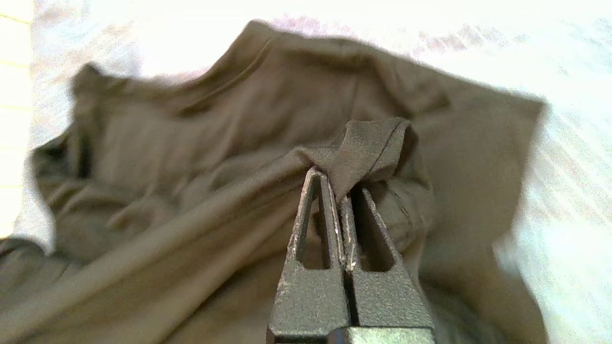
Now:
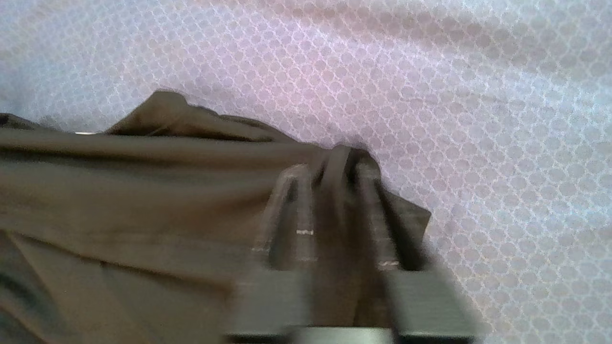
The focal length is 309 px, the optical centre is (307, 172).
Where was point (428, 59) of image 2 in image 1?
out of view
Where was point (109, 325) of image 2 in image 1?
[232, 221]
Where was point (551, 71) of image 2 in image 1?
out of view
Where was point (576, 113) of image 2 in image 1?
out of view
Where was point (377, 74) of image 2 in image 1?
out of view
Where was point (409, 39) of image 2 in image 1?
out of view
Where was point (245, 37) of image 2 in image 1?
out of view
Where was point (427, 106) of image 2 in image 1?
out of view
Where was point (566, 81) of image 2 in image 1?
out of view
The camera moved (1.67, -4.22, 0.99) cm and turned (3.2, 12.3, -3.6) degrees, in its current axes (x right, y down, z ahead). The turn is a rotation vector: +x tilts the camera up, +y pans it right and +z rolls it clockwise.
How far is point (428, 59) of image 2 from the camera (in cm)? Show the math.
Same point in image 1: out of view, so can't triangulate
Estimated depth ≈ 17.3 cm
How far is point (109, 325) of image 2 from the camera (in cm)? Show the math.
Same point in image 1: (232, 221)
Lens distortion: small
With the camera's turn undone = (232, 221) rotated by (-3.2, -12.3, 3.6) degrees = (152, 236)
Disparity in y = 236 - 325 = -89 px
Pixels from centre = 236 - 172 = 64 px
Depth = (focal length · move down - pixels from centre · move ahead) / disparity = (309 · (-4.22) - 64 · 0.99) / (-89) = (-1303.98 - 63.36) / (-89) = -1367.34 / (-89) = 15.4 cm
